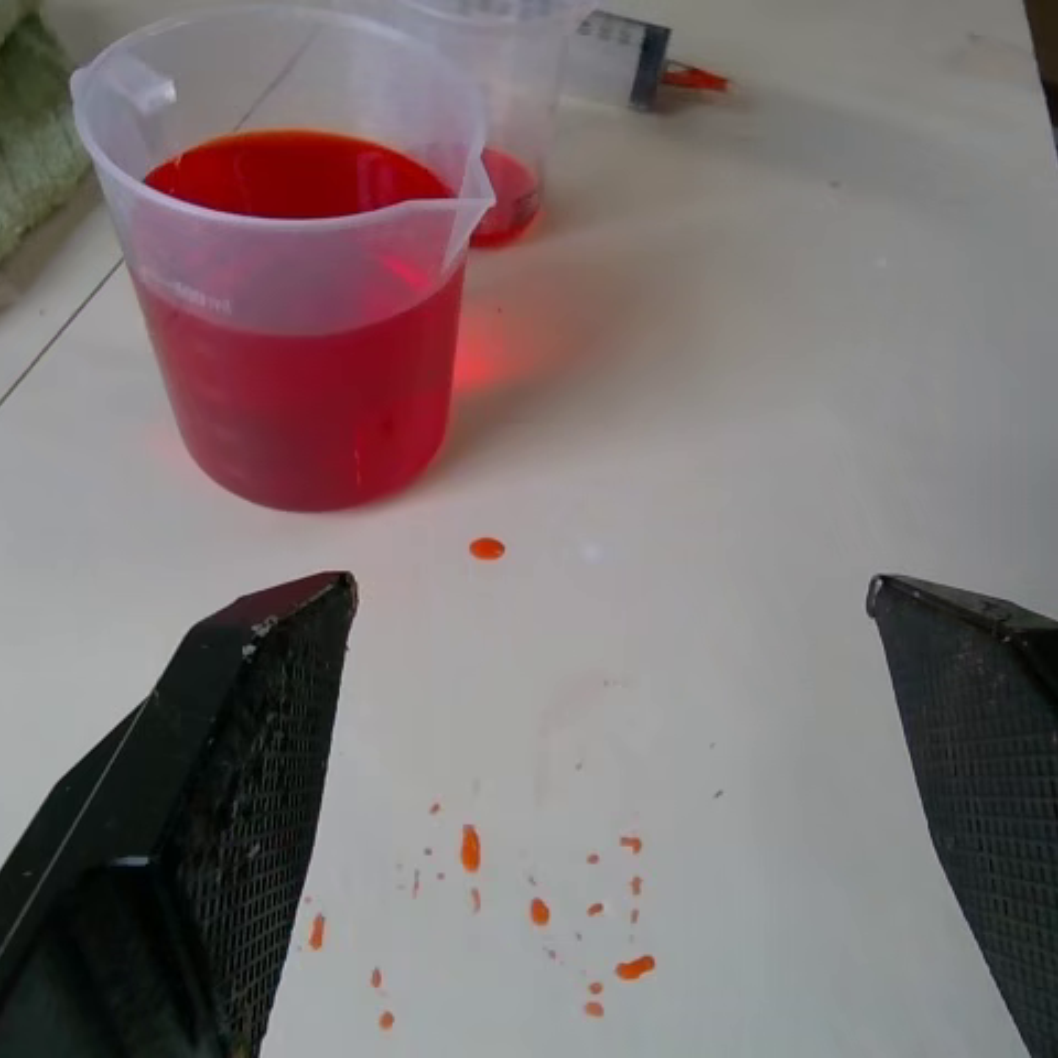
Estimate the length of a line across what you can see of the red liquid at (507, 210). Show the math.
Actual size ~ 3.2 cm
Edge pixels: (503, 242), (514, 159)
Size in the image = sqrt((514 - 503)**2 + (242 - 159)**2) = 84 px
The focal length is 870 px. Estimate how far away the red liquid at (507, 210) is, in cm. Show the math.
Distance = focal length * actual size / size in the image = 870 * 3.2 / 84 = 33.1 cm
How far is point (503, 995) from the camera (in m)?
0.20
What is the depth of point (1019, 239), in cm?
41.2
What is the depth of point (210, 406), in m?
0.23
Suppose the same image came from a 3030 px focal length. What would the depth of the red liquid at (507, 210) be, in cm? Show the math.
Distance = focal length * actual size / size in the image = 3030 * 3.2 / 84 = 115.4 cm
